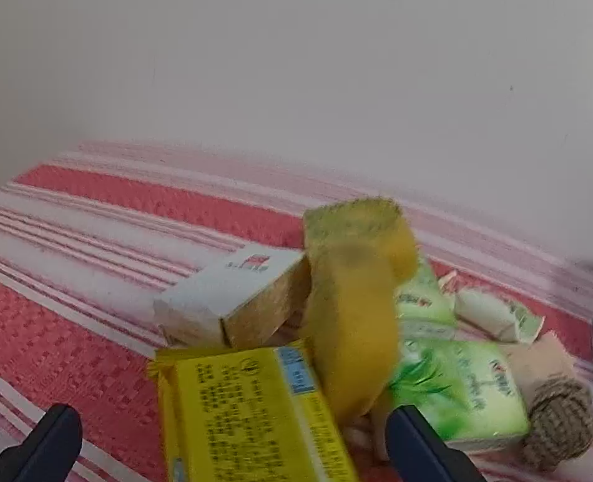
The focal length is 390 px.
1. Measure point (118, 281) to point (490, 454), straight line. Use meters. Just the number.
0.234
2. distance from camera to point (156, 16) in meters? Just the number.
0.359
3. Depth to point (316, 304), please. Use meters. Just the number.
0.151
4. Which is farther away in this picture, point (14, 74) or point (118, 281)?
point (14, 74)
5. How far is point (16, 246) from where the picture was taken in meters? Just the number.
0.243
